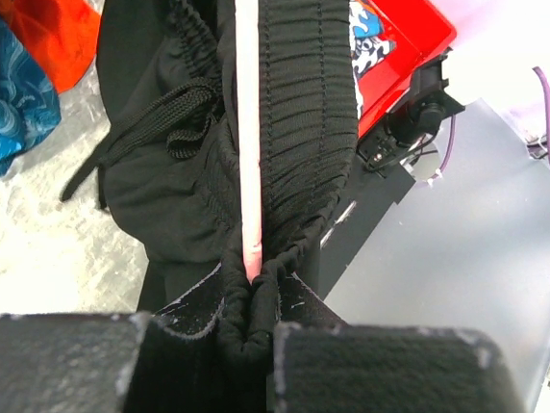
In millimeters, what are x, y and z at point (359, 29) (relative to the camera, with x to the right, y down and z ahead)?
(153, -322, 680)

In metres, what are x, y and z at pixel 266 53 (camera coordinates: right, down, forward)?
(-0.003, -0.051, 0.126)

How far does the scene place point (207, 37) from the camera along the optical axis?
0.199m

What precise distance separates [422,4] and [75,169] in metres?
0.665

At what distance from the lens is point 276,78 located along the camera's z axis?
126 mm

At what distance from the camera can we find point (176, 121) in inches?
7.79

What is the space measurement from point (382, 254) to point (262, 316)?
20.79 inches

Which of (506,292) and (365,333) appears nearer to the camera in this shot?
(365,333)

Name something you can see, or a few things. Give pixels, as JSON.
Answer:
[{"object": "pink hanger", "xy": [249, 118]}]

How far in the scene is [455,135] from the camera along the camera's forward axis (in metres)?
0.725

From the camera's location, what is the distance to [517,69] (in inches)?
18.15

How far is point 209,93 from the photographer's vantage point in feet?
0.642

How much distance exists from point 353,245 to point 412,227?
124mm

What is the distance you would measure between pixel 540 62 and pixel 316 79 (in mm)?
460

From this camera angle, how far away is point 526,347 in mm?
629

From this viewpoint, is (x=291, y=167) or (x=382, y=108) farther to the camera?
(x=382, y=108)

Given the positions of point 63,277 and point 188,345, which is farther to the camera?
point 63,277

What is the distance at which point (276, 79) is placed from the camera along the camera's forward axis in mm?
126
